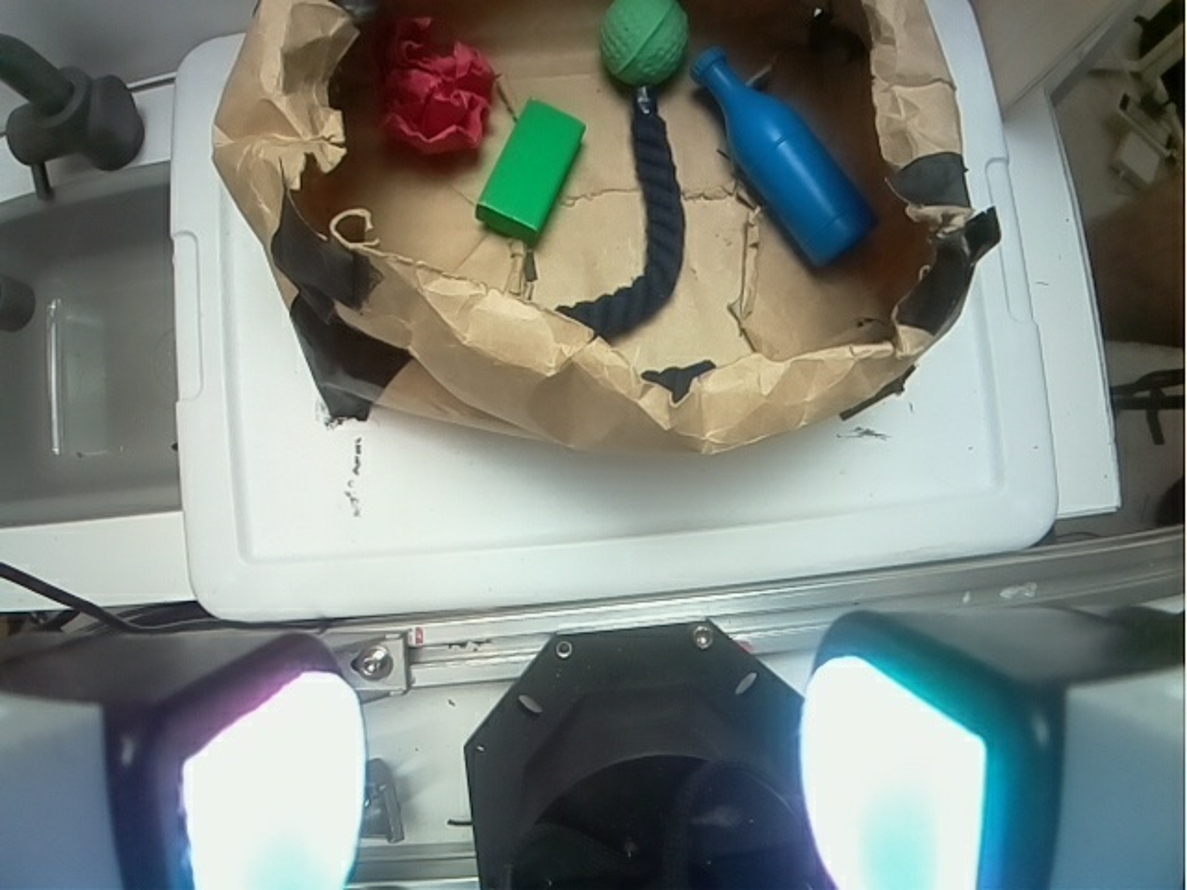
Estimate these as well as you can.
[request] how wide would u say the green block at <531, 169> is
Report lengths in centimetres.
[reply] 3.2 centimetres
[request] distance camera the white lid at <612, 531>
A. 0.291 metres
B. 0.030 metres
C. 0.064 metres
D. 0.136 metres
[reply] A
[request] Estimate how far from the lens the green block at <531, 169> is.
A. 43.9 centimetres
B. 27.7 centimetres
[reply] B
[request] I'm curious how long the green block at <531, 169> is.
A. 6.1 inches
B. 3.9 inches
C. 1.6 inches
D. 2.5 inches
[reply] D
